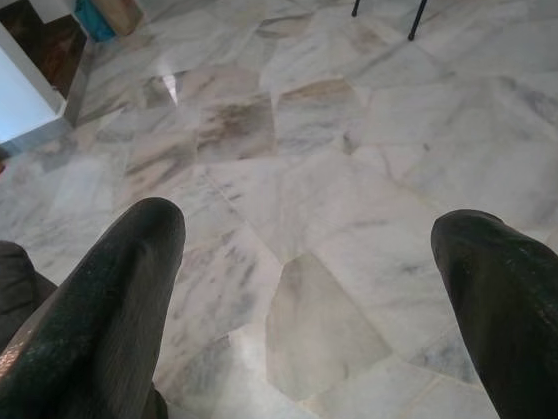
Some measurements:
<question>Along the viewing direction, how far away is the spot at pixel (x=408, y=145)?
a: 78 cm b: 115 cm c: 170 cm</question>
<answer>b: 115 cm</answer>
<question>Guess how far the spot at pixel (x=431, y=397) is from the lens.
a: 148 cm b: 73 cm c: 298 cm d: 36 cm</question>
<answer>b: 73 cm</answer>
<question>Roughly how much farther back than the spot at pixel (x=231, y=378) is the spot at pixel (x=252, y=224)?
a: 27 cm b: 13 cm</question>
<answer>a: 27 cm</answer>
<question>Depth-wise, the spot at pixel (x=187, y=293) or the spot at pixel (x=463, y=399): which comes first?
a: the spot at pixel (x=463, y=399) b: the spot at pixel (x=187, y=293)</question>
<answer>a: the spot at pixel (x=463, y=399)</answer>
